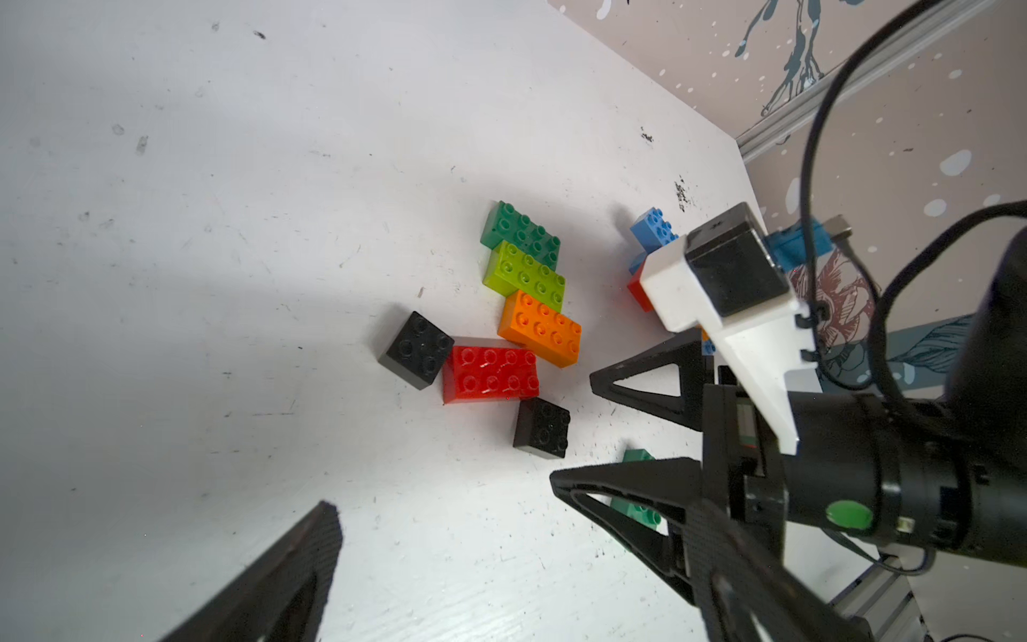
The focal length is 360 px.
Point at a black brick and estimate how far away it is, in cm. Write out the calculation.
Pixel: (415, 349)
Edge pixels: (401, 377), (436, 327)
Size in pixels = √((436 − 401)² + (377 − 327)²) = 61 px
Actual size ≈ 3.4 cm
Distance from the camera = focal length × actual size ÷ size in pixels = 360 × 3.4 ÷ 61 = 20.1 cm
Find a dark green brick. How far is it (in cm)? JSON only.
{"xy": [520, 231], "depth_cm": 28.3}
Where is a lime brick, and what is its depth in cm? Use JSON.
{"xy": [525, 274], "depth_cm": 27.3}
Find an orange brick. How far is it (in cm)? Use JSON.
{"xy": [541, 327], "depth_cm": 26.7}
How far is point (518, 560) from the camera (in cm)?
22.6
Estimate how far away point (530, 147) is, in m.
0.36
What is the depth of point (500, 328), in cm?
26.6
